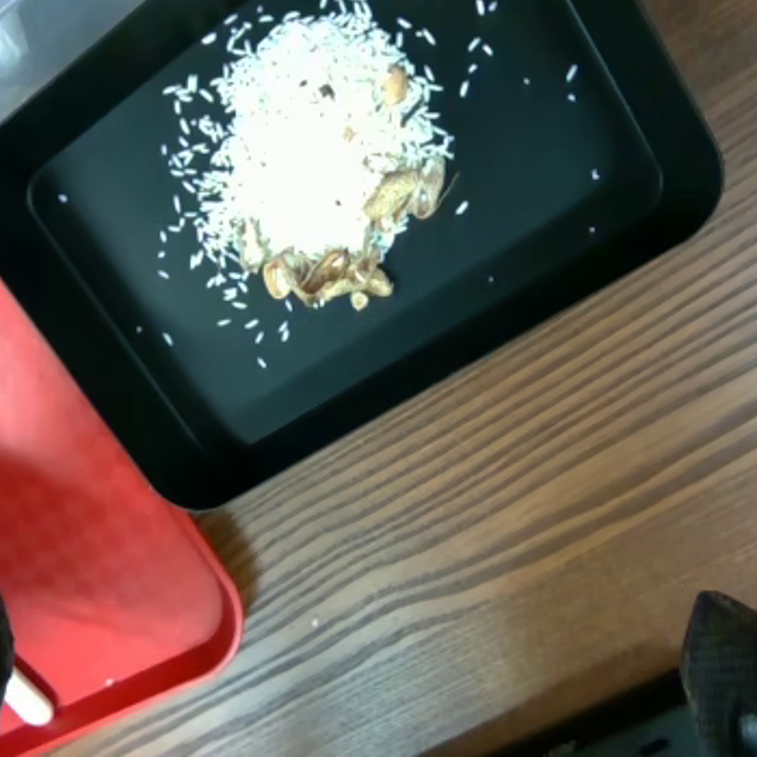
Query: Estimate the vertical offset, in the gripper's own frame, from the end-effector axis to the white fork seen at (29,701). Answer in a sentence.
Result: Viewed through the wrist-mounted camera, the white fork seen at (29,701) is displaced vertically from the gripper's boresight by 0.279 m down.
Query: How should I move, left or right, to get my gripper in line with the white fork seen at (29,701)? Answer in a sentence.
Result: Horizontally, the white fork seen at (29,701) is offset from the gripper to the left.
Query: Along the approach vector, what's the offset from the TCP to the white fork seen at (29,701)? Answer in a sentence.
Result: Moving straight along its axis, the tool tip reaches the level of the white fork seen at (29,701) after 0.218 m.
